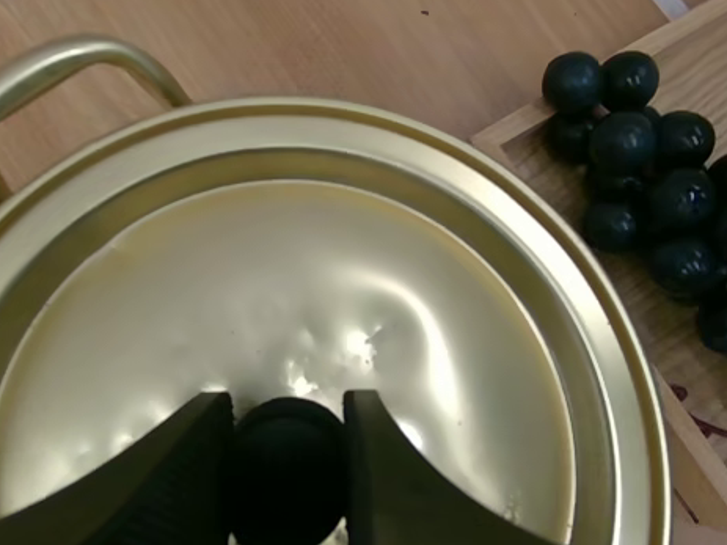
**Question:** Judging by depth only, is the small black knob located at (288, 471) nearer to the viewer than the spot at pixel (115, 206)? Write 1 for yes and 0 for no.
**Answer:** 1

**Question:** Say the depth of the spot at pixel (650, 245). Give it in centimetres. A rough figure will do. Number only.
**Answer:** 20

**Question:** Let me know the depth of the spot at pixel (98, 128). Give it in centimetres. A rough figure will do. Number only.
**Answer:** 22

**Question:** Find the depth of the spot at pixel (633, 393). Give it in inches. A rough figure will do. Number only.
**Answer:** 6

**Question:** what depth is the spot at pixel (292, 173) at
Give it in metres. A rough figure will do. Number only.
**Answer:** 0.15

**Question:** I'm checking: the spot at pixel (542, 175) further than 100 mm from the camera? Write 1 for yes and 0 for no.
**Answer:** 1

